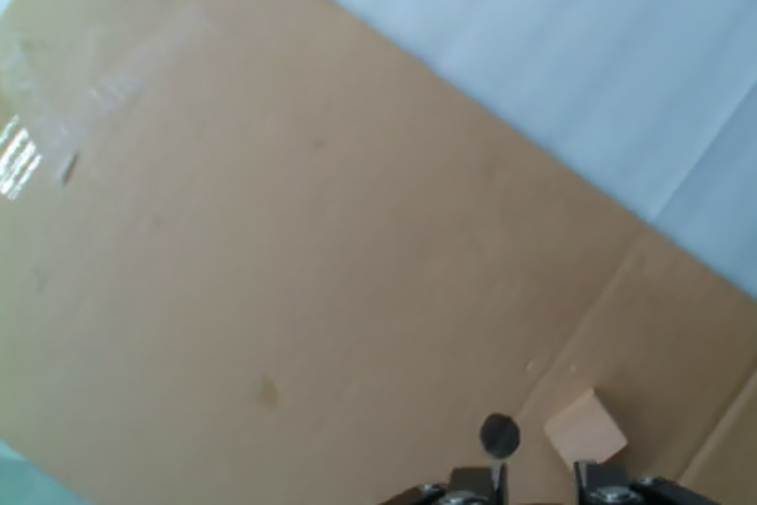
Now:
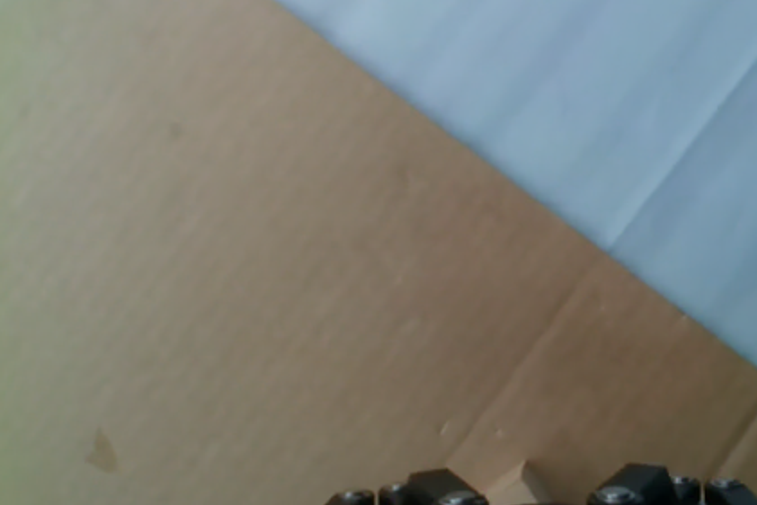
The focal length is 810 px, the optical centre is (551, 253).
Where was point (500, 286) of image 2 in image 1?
[569, 254]
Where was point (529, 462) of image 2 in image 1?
[596, 389]
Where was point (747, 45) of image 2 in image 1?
[755, 61]
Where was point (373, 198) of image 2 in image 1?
[469, 189]
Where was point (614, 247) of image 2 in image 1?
[656, 221]
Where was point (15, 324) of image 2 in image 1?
[199, 294]
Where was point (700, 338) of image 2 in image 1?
[725, 289]
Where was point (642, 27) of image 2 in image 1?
[673, 50]
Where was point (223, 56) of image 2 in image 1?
[352, 85]
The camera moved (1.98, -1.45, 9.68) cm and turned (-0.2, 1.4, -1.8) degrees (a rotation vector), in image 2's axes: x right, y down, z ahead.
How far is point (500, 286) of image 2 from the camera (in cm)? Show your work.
In image 1: (569, 254)
Lens distortion: small
Without the rotation = (569, 254) rotated by (0.2, -1.4, 1.8) degrees = (549, 251)
Disparity in x = 549 - 500 = 49 px
Pixels from centre = 549 - 551 = -2 px
Depth = (focal length * move right - pixels from centre * move ahead) / disparity = (810 * 1.98 - (-2) * 9.68) / 49 = (1603.8 - (-19.36)) / 49 = 1623.16 / 49 = 33.1 cm
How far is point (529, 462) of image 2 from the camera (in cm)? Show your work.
In image 1: (596, 389)
Lens distortion: small
Without the rotation = (596, 389) rotated by (0.2, -1.4, 1.8) degrees = (572, 387)
Disparity in y = 387 - 462 = -75 px
Pixels from centre = 387 - 253 = 134 px
Depth = (focal length * move down - pixels from centre * move ahead) / disparity = (810 * (-1.45) - 134 * 9.68) / (-75) = (-1174.5 - 1297.12) / (-75) = -2471.62 / (-75) = 33.0 cm
